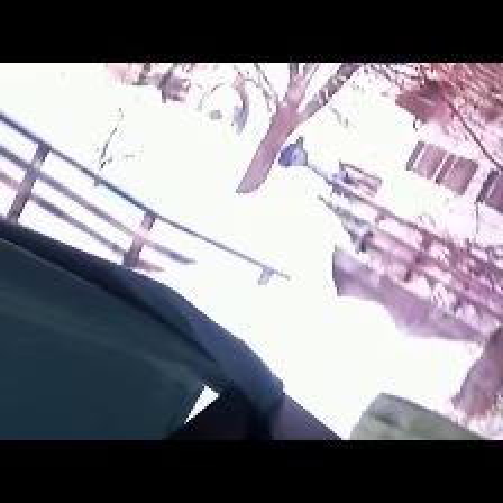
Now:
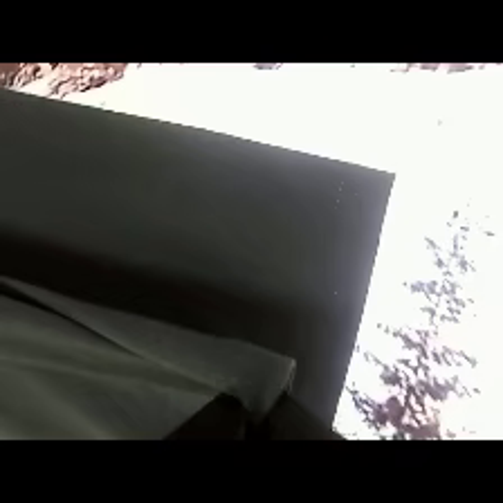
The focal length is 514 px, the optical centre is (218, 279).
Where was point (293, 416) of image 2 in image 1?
on the gripper
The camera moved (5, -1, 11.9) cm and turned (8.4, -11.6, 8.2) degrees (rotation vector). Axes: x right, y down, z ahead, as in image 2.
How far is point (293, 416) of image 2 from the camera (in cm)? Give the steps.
In image 1: it moves with the camera, so can't triangulate
Estimated depth ~ 12.8 cm
